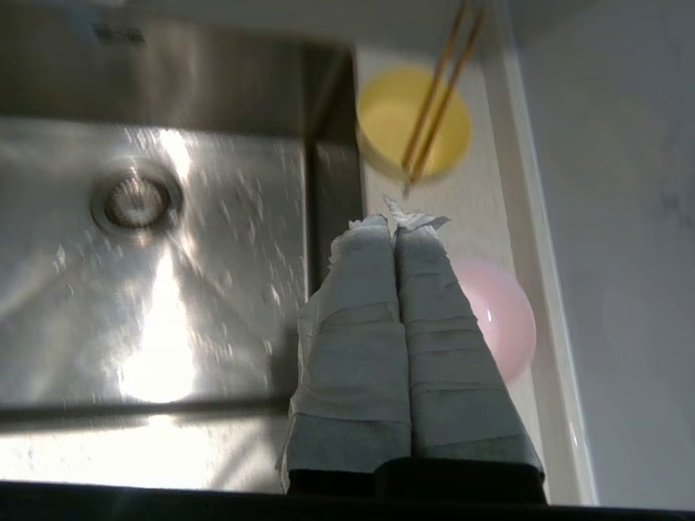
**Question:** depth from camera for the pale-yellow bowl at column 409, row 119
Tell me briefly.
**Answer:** 506 mm, roughly.

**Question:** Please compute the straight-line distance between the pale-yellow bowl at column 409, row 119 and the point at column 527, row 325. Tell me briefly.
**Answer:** Just about 247 mm.

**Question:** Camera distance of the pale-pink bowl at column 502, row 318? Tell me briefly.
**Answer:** Depth: 445 mm.

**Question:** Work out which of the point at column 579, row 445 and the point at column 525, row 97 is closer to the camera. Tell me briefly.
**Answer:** The point at column 579, row 445 is closer.

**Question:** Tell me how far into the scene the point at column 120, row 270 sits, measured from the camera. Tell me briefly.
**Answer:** Around 601 mm.

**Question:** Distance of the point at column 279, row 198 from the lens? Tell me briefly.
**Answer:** It's about 688 mm away.

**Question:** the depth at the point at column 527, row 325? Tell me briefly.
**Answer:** Somewhere near 427 mm.

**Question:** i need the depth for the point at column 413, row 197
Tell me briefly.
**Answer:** Depth: 489 mm.

